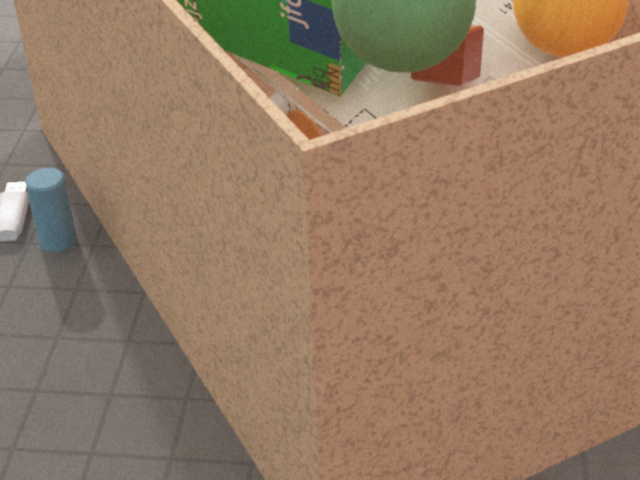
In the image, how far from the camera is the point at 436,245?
42.6 cm

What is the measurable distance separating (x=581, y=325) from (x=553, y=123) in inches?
4.47

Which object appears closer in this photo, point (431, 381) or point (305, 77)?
point (431, 381)

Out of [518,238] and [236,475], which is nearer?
[518,238]

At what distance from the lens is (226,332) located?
527mm

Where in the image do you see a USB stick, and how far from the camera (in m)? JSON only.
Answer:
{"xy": [13, 211], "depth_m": 0.702}

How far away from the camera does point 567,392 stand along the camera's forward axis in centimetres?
52.2

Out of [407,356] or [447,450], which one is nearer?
[407,356]

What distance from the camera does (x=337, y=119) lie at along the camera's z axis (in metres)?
0.63

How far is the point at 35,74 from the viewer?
0.74m

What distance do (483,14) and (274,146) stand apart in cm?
29.7

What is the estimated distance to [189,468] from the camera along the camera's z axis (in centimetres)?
55.7

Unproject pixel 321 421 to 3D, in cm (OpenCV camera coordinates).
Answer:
(0.1, 6.9, 45.1)

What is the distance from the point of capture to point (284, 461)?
510 mm

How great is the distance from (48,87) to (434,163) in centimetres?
38.2

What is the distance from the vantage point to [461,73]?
0.60 m

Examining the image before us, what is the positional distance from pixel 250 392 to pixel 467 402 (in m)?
0.10

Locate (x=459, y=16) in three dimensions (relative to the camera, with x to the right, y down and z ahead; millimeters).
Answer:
(62, -100, 528)
